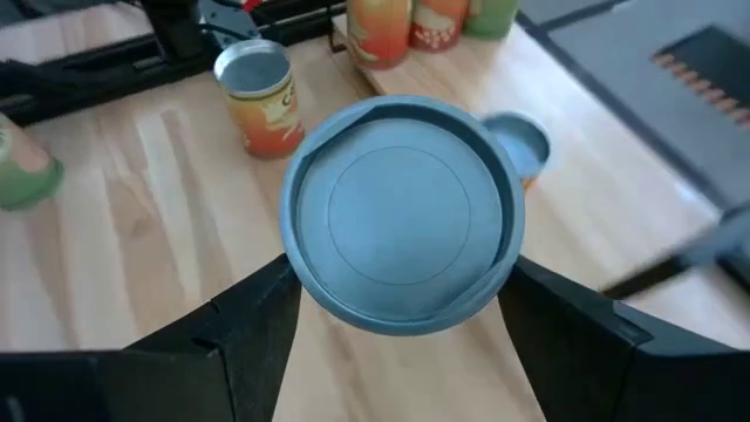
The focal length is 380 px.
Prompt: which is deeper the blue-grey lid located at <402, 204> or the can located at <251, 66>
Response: I think the can.

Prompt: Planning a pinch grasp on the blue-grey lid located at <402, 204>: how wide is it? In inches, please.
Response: It's about 2.5 inches across.

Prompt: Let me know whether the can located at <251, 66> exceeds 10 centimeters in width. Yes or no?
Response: No.

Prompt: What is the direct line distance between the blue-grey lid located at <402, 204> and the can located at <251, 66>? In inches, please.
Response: About 11.3 inches apart.

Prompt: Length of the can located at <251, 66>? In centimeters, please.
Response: Looks like 11.2 centimeters.

